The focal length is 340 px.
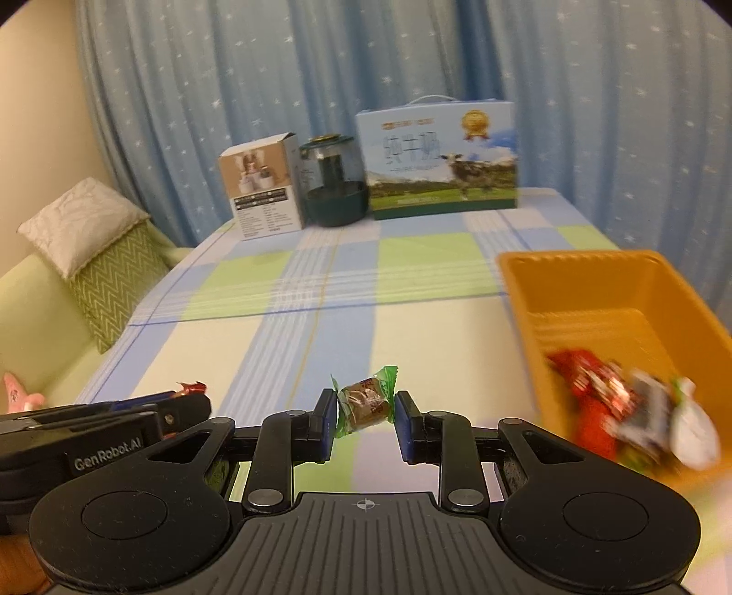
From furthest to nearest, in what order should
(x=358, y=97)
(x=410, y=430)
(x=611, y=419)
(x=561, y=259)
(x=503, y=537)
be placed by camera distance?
(x=358, y=97) > (x=561, y=259) > (x=611, y=419) > (x=410, y=430) > (x=503, y=537)

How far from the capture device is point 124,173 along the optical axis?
3.794 feet

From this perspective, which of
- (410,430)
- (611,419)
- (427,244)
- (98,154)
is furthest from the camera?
(98,154)

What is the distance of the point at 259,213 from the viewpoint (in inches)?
24.57

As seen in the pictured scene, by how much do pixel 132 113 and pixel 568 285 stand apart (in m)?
1.565

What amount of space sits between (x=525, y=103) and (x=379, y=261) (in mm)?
517

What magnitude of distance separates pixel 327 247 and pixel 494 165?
0.327m

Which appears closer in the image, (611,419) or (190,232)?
(611,419)

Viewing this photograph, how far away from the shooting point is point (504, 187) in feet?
1.812

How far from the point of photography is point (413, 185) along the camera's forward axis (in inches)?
22.49

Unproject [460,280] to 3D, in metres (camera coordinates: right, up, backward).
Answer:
(0.120, 0.046, -0.417)

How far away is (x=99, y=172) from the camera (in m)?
1.144

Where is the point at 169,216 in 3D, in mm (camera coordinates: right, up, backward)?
(-855, 439, -1284)

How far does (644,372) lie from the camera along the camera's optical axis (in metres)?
0.225

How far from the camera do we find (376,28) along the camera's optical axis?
636mm

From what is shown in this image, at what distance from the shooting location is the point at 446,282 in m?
0.419

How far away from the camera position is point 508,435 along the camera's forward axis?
0.261ft

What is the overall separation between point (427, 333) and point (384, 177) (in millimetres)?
340

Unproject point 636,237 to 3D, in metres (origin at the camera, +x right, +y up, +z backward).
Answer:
(0.680, 0.200, -0.644)

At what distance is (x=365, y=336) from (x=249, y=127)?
0.879m

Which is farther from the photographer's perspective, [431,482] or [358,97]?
[358,97]

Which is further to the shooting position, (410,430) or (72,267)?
(72,267)

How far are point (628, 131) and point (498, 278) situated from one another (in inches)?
22.55
